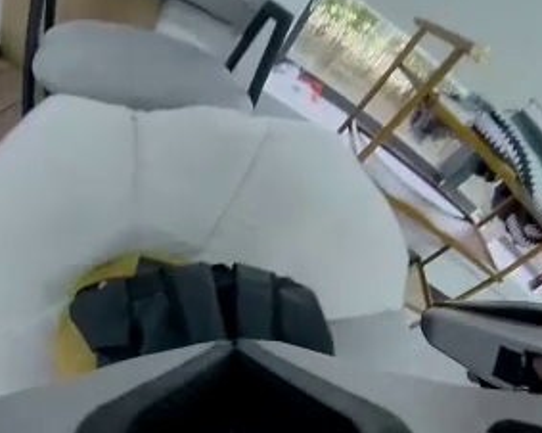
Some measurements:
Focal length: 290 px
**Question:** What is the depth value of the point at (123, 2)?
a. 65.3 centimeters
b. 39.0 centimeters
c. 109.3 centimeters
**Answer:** a. 65.3 centimeters

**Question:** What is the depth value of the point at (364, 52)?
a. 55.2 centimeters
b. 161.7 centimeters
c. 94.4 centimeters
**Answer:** c. 94.4 centimeters

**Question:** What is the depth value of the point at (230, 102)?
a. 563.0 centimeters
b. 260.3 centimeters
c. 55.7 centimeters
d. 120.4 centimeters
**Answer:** c. 55.7 centimeters

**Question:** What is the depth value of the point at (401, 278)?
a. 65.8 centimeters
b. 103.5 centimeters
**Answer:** a. 65.8 centimeters

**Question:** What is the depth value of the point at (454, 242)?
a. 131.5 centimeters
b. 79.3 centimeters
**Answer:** b. 79.3 centimeters

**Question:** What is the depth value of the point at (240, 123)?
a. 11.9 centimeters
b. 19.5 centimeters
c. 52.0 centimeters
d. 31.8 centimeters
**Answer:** c. 52.0 centimeters

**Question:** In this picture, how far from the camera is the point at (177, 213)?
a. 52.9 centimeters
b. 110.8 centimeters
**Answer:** a. 52.9 centimeters

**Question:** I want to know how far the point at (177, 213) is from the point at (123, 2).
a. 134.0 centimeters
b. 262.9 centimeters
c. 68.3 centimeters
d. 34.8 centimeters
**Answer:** c. 68.3 centimeters

